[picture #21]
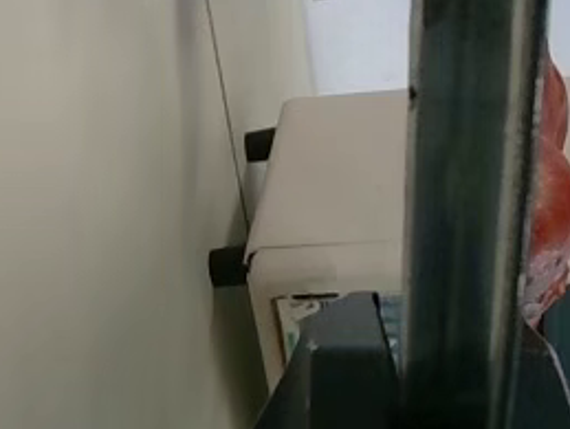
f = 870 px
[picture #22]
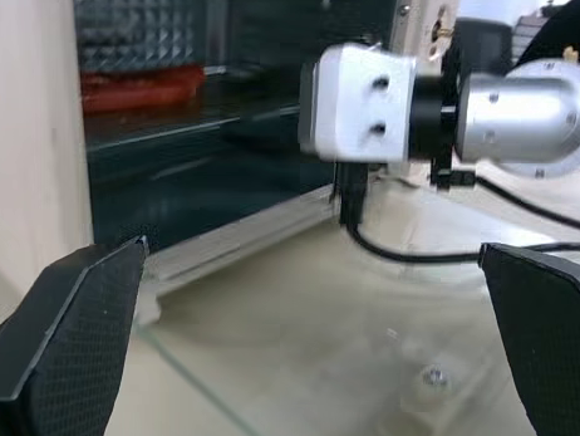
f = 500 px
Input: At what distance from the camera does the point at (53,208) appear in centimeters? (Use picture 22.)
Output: 18.8 cm.
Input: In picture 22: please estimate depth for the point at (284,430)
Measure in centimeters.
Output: 21.1 cm.
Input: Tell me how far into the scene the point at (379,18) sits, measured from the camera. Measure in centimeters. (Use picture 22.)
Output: 32.7 cm.
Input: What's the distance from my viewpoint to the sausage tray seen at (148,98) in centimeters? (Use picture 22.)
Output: 37.1 cm.
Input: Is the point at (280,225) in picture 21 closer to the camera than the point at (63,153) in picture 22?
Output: No.
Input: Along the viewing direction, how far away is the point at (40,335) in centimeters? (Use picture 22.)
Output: 6.1 cm.
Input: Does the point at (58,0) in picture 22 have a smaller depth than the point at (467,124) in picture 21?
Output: No.
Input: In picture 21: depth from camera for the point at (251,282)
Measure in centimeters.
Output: 24.2 cm.
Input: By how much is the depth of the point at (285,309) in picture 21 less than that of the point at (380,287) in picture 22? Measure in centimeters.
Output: 7.1 cm.
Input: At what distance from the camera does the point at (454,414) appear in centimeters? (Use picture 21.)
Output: 6.0 cm.
